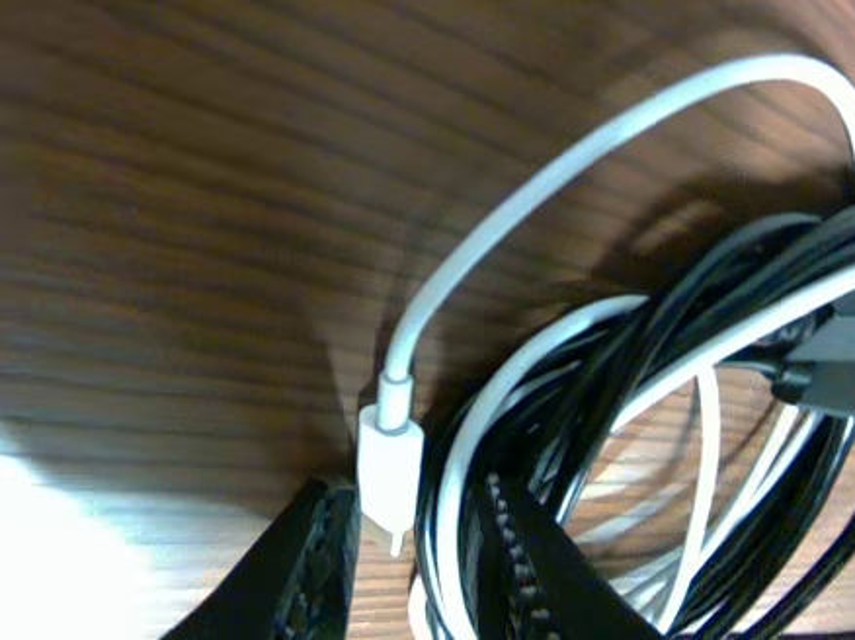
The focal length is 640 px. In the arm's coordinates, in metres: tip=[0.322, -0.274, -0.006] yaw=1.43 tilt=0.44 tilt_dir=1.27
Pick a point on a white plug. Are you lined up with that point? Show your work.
White plug: pixel (389, 465)
Spot straight below the gripper: (400, 507)
Error right in the image: about -0.001 m
Error up in the image: about 0.009 m
Image right, in the arm's axes = (cos(yaw), sin(yaw)) = (cos(1.43), sin(1.43)) = (0.140, 0.990)
Image up, in the arm's axes = (-sin(yaw), cos(yaw)) = (-0.990, 0.140)
Move = error right * image right + error up * image up = -0.001 * (0.140, 0.990) + 0.009 * (-0.990, 0.140) = (-0.009, 0.000) m
Goal = tip + move = (0.322, -0.274) + (-0.009, 0.000) = (0.313, -0.274) m
Length of the move = sqrt((-0.009)^2 + 0.000^2) = 0.009 m
Lined up (within 0.02 m)? 0.009 < 0.02, so yes
